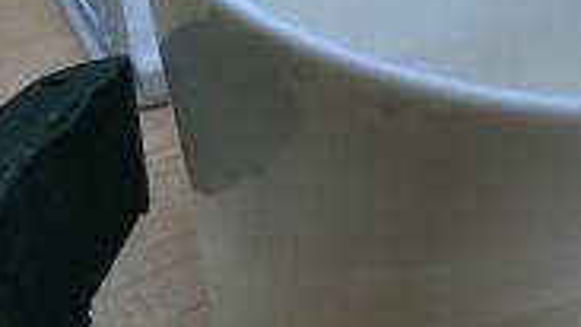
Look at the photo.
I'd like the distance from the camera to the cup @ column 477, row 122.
48 millimetres.
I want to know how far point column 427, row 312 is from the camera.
69 millimetres.
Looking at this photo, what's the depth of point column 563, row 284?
63 millimetres.
